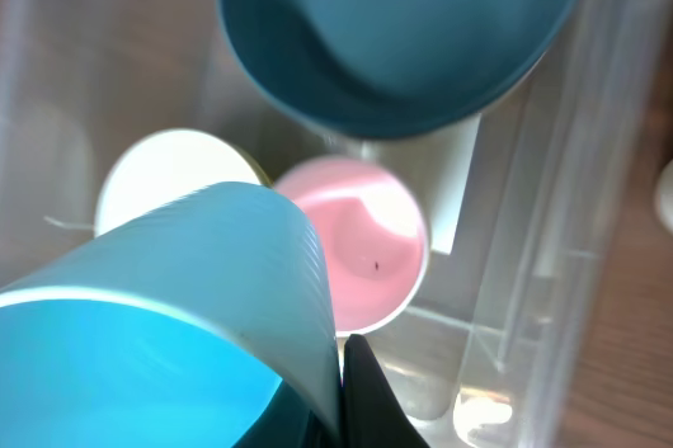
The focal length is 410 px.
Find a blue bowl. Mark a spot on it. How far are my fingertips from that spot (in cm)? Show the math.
Where the fingertips would meet: at (330, 369), depth ~ 9.5 cm
Blue bowl: at (379, 62), depth ~ 23.3 cm
Forward = object depth - fingertip depth = 23.3 - 9.5 = 13.8 cm
Right of the fingertips ~ 2.7 cm
Down from the fingertips ~ -12.3 cm
Distance = sqrt(forward**2 + right**2 + down**2) = sqrt(13.8**2 + 2.7**2 + (-12.3)**2) = 18.7 cm
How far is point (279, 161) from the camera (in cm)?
29.8
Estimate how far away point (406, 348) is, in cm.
27.2
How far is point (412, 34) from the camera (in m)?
0.228
